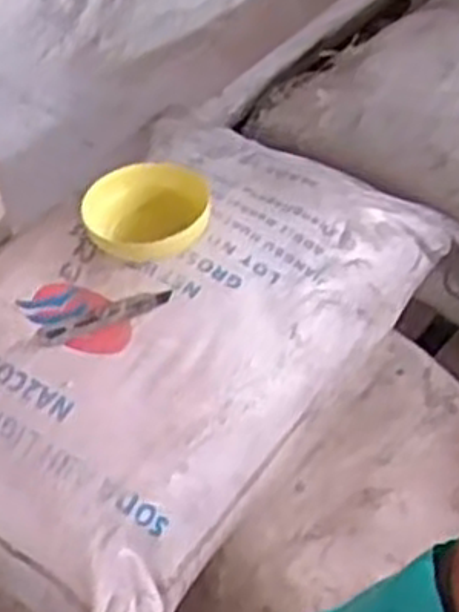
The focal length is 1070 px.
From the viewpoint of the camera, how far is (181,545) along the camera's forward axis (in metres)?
1.15

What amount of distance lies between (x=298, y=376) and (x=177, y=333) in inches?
6.14

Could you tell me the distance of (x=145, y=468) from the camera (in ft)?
3.75

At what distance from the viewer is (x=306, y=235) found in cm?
132.5

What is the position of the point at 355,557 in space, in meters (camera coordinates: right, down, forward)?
(0.149, 0.298, 1.245)

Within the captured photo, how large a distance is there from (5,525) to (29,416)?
140mm

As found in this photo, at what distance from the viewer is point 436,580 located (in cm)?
58.5

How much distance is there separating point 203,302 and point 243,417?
0.14 m

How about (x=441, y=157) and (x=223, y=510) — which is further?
(x=441, y=157)

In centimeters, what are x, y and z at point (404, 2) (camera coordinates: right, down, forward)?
(31.5, -54.0, 196.8)

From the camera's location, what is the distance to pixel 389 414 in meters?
1.37

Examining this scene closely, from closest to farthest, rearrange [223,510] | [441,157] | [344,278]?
[223,510] → [344,278] → [441,157]

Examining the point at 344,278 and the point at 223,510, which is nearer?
the point at 223,510

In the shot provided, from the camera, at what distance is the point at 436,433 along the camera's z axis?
1367 mm

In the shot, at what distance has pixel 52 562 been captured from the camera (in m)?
1.17

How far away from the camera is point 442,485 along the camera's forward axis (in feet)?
4.33

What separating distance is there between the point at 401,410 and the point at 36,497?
490 mm

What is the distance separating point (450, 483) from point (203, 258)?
0.42m

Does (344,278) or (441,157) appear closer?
(344,278)

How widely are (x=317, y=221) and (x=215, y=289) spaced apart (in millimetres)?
185

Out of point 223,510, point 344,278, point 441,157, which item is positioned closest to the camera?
point 223,510

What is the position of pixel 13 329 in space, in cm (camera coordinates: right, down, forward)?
(-24.6, 2.8, 124.1)

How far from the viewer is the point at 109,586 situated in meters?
1.14
